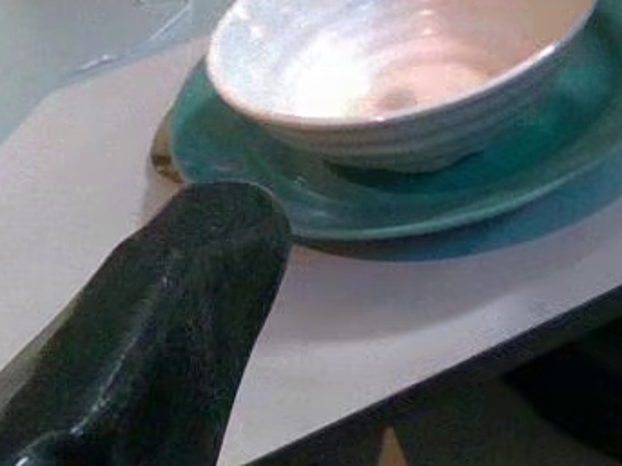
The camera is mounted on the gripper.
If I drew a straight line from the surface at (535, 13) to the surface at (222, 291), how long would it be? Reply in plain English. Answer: Estimated: 0.25 metres.
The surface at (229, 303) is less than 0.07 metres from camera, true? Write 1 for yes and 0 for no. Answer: 0
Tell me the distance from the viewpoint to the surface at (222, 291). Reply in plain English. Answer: 0.08 metres.
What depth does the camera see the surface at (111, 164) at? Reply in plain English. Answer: The depth is 0.40 metres.
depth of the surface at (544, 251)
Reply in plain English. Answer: About 0.26 metres from the camera.
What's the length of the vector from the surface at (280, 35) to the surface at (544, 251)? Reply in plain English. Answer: My estimate is 0.15 metres.
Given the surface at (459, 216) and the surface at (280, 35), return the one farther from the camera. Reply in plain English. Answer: The surface at (280, 35) is further away.
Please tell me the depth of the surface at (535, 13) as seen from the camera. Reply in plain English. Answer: Estimated at 0.29 metres.
